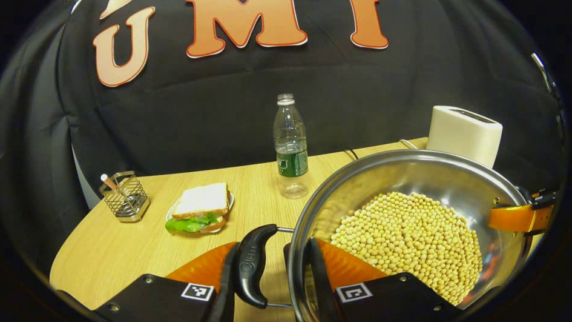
After mirroring the image top-to-bottom, which would appear higher, the bottle @ <289, 133> or the black handle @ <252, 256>?
the black handle
Scrolling through this picture from its upper end, which of the black handle or the bottle @ <289, 133> do you come across first?
the bottle
